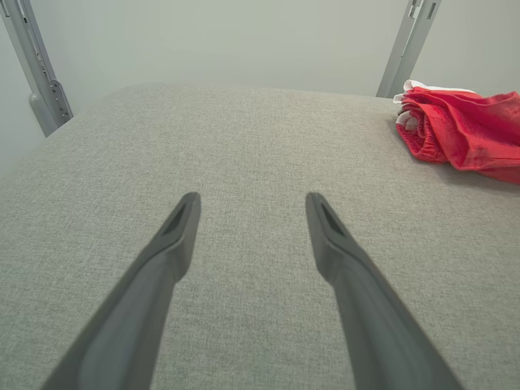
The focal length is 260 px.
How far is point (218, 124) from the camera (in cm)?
33.9
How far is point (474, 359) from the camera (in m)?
0.158
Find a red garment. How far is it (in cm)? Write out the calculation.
Position in the image: (475, 131)
Edge pixels: (487, 175), (508, 93)
Apparent span = √((508 - 487)² + (175 - 93)²) = 85 px
Real span ≈ 8.7 cm
Distance = focal length × real span / apparent span = 260 × 8.7 / 85 = 26.6 cm
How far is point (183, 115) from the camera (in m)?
0.360
